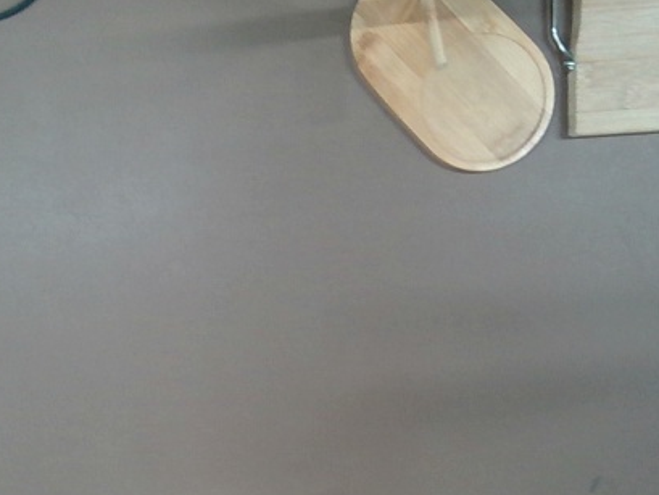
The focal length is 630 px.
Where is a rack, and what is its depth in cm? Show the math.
Pixel: (456, 63)
Opposite edges: (388, 109), (502, 11)
Span in pixels = √((502 − 388)² + (109 − 11)²) = 150 px
True span ≈ 13.8 cm
Depth = focal length × true span / span in pixels = 630 × 13.8 / 150 = 58.0 cm
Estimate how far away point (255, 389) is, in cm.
65.2
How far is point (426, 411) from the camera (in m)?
0.653
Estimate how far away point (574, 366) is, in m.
0.643
